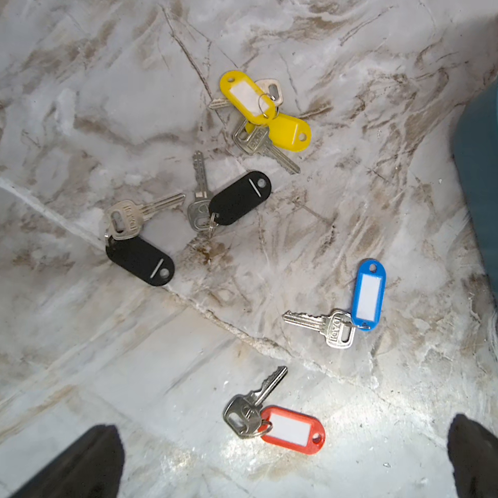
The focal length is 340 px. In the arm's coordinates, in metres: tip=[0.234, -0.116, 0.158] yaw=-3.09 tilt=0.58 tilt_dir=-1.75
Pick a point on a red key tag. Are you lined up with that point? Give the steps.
Red key tag: at (296, 431)
Spot straight below the gripper: (255, 343)
Offset right in the picture ~ 0.028 m
Offset up in the picture ~ -0.057 m
Picture right, in the arm's axes = (cos(yaw), sin(yaw)) = (cos(-3.09), sin(-3.09)) = (-0.999, -0.052)
Picture up, in the arm's axes = (-sin(yaw), cos(yaw)) = (0.052, -0.999)
Move = offset right * picture right + offset up * picture up = 0.028 * (-0.999, -0.052) + (-0.057) * (0.052, -0.999) = (-0.031, 0.055) m
New position = tip + move = (0.234, -0.116) + (-0.031, 0.055) = (0.203, -0.061) m
Length of the move = sqrt((-0.031)**2 + 0.055**2) = 0.063 m
Lined up (within 0.02 m)? 0.063 >= 0.02, so no
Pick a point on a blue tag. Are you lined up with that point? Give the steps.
Blue tag: at (371, 278)
Spot straight below the gripper: (255, 343)
Offset right in the picture ~ 0.083 m
Offset up in the picture ~ 0.041 m
Picture right, in the arm's axes = (cos(yaw), sin(yaw)) = (cos(-3.09), sin(-3.09)) = (-0.999, -0.052)
Picture up, in the arm's axes = (-sin(yaw), cos(yaw)) = (0.052, -0.999)
Move = offset right * picture right + offset up * picture up = 0.083 * (-0.999, -0.052) + 0.041 * (0.052, -0.999) = (-0.081, -0.045) m
New position = tip + move = (0.234, -0.116) + (-0.081, -0.045) = (0.153, -0.161) m
Length of the move = sqrt((-0.081)**2 + (-0.045)**2) = 0.093 m
Lined up (within 0.02 m)? 0.093 >= 0.02, so no
